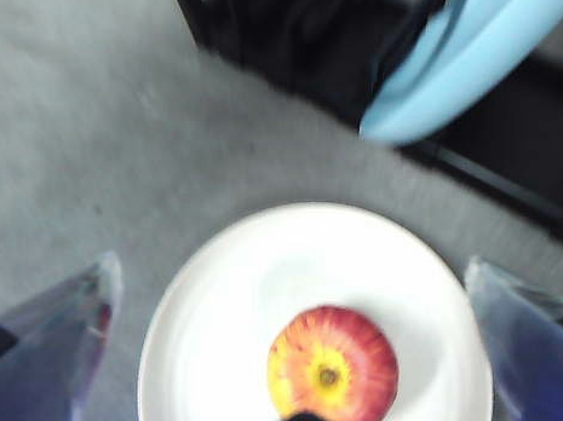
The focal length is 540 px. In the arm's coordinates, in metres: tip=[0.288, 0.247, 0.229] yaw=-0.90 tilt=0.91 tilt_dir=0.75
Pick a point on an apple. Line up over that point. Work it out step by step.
Apple: at (332, 369)
Where the gripper would land: (322, 383)
Gap right in the image ≈ 0.005 m
Gap up in the image ≈ 0.006 m
Image right, in the arm's axes = (cos(yaw), sin(yaw)) = (cos(-0.90), sin(-0.90)) = (0.622, -0.783)
Image up, in the arm's axes = (-sin(yaw), cos(yaw)) = (0.783, 0.622)
Move = gap right × image right + gap up × image up = 0.005 × (0.622, -0.783) + 0.006 × (0.783, 0.622) = (0.008, 0.000) m
New position = tip + move = (0.288, 0.247) + (0.008, 0.000) = (0.296, 0.247) m
Distance to move = √(0.008² + 0.000²) = 0.008 m
Lined up before moving (within 0.02 m)? 0.008 < 0.02, so yes
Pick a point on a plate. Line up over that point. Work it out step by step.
Plate: at (216, 352)
Where the gripper would land: (322, 383)
Gap right in the image ≈ -0.068 m
Gap up in the image ≈ 0.027 m
Image right, in the arm's axes = (cos(yaw), sin(yaw)) = (cos(-0.90), sin(-0.90)) = (0.622, -0.783)
Image up, in the arm's axes = (-sin(yaw), cos(yaw)) = (0.783, 0.622)
Move = gap right × image right + gap up × image up = -0.068 × (0.622, -0.783) + 0.027 × (0.783, 0.622) = (-0.021, 0.070) m
New position = tip + move = (0.288, 0.247) + (-0.021, 0.070) = (0.267, 0.317) m
Distance to move = √((-0.021)² + 0.070²) = 0.073 m
Lined up before moving (within 0.02 m)? 0.073 ≥ 0.02, so no
